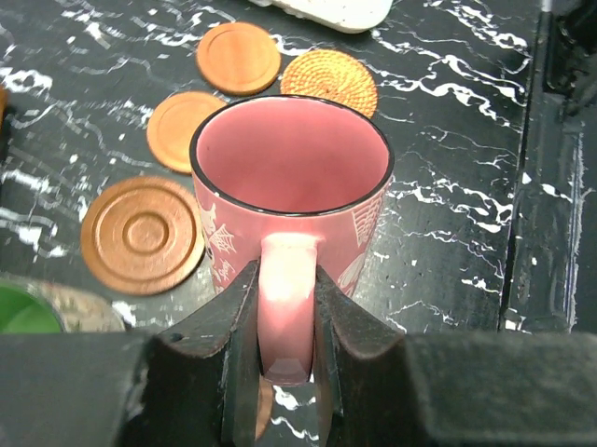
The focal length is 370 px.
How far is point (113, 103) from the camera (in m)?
0.367
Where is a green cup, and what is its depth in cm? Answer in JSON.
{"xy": [25, 314], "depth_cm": 28.6}
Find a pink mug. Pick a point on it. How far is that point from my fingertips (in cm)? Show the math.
Where the fingertips would meet: pixel (287, 272), depth ~ 14.9 cm
Pink mug: pixel (293, 169), depth ~ 19.6 cm
Ahead = object depth - fingertip depth = 19.6 - 14.9 = 4.7 cm
Right of the fingertips ~ 0.3 cm
Down from the fingertips ~ -4.9 cm
Total distance = sqrt(ahead**2 + right**2 + down**2) = sqrt(4.7**2 + 0.3**2 + (-4.9)**2) = 6.8 cm
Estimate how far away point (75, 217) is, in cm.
33.4
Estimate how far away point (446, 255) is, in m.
0.373
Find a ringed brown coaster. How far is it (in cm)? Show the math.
Location: (142, 239)
Edges: (131, 179), (150, 294)
Apparent size = sqrt((150 - 131)**2 + (294 - 179)**2) = 117 px
Physical size ~ 10.7 cm
Distance from the camera = focal length * physical size / apparent size = 370 * 10.7 / 117 = 33.8 cm
